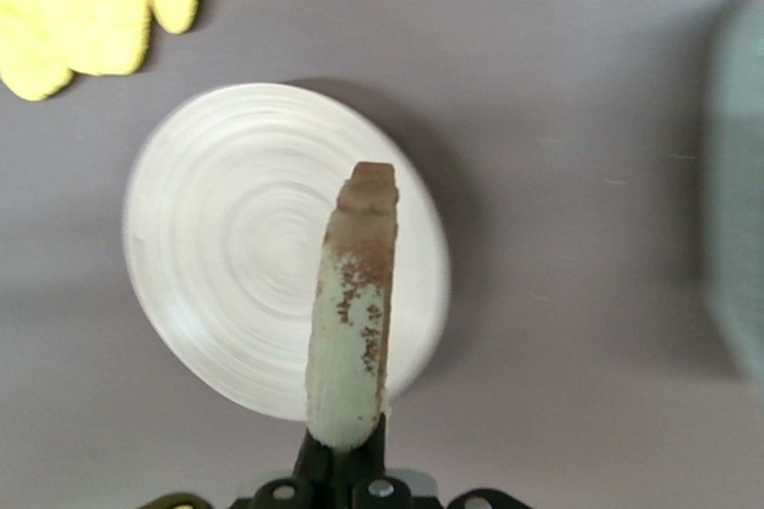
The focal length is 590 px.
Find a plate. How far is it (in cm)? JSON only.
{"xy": [267, 276], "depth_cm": 53.7}
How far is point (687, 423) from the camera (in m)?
0.461
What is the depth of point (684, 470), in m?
0.473
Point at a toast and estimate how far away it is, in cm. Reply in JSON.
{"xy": [353, 320], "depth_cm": 13.0}
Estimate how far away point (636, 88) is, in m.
0.409
